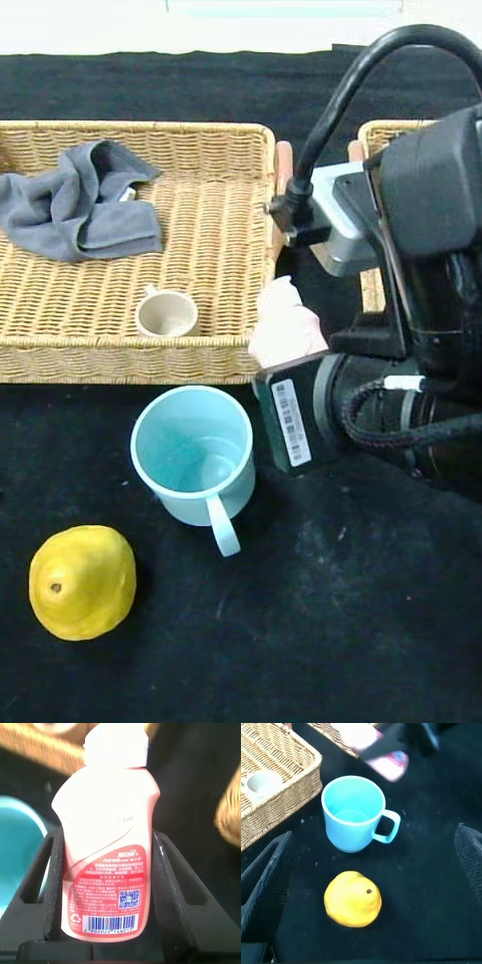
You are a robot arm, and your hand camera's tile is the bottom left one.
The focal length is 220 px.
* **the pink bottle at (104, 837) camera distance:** 9 cm.
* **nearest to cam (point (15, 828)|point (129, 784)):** Point (129, 784).
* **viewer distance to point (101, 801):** 9 cm.
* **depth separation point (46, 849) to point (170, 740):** 15 cm.
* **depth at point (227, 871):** 23 cm.
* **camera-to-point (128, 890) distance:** 11 cm.
